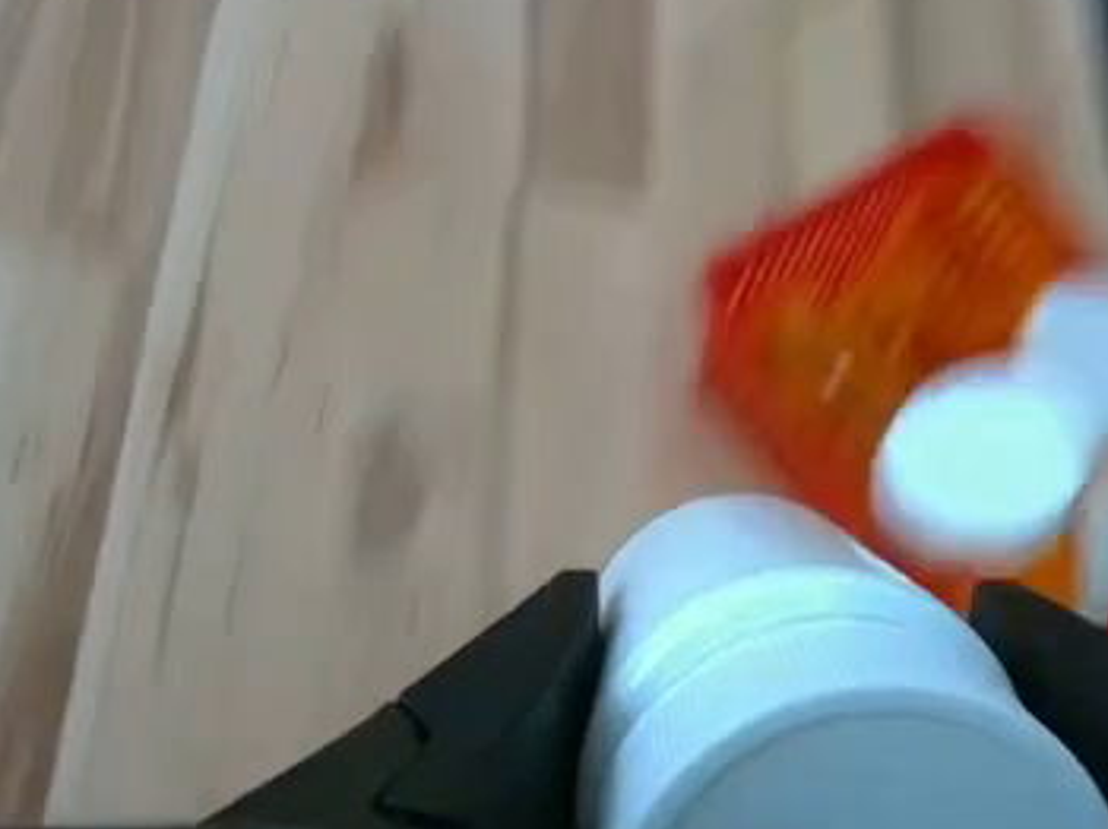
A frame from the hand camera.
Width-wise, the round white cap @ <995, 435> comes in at 5 centimeters.
